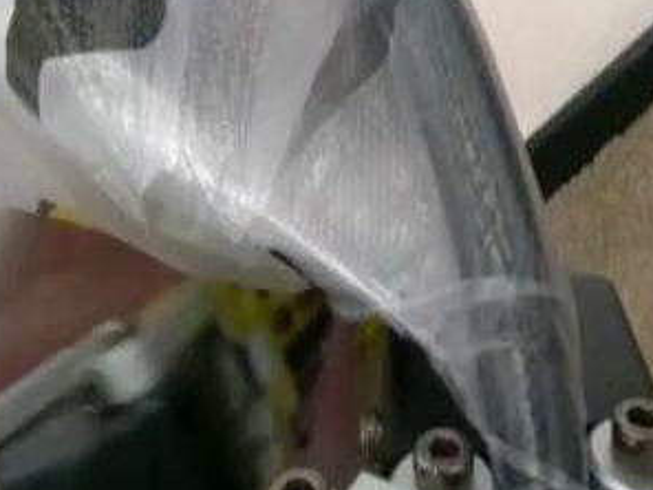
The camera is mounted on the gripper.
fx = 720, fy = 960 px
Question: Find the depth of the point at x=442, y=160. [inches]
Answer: About 3 inches

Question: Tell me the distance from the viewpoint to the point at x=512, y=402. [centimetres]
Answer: About 8 centimetres

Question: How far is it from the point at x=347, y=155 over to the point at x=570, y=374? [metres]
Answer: About 0.03 metres

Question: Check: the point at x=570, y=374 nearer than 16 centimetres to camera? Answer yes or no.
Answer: Yes

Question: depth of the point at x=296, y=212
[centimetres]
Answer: About 9 centimetres

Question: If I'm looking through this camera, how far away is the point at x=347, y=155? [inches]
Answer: About 4 inches

